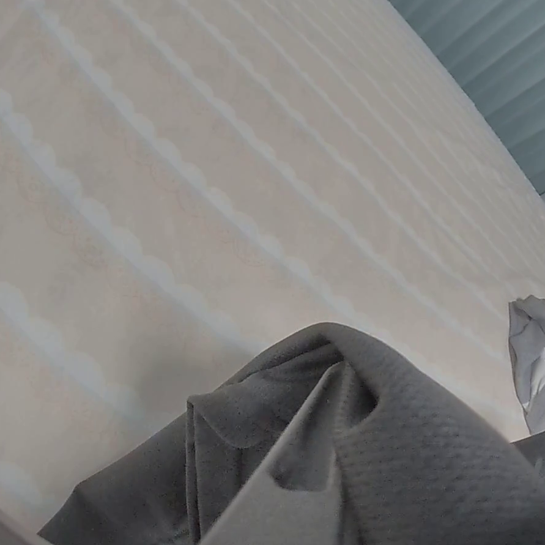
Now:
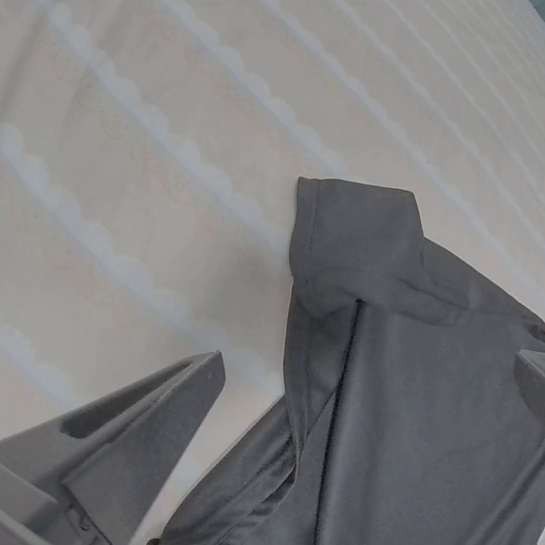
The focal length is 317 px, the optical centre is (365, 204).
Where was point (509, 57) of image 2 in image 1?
[401, 92]
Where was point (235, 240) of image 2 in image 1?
[79, 241]
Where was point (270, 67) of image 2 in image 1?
[137, 87]
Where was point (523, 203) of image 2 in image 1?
[414, 223]
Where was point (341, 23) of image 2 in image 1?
[216, 53]
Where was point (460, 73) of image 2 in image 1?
[342, 102]
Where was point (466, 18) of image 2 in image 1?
[355, 56]
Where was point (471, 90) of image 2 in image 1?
[353, 117]
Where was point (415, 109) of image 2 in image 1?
[287, 131]
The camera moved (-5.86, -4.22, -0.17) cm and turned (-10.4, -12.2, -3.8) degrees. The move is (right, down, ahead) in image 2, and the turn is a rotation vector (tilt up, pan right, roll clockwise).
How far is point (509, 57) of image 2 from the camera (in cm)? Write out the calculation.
Match in image 1: (401, 92)
Lens distortion: too large to triangulate
Depth by eye ≈ 53.3 cm
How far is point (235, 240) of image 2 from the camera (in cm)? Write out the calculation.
Match in image 1: (79, 241)
Lens distortion: too large to triangulate
Depth by eye ≈ 19.2 cm
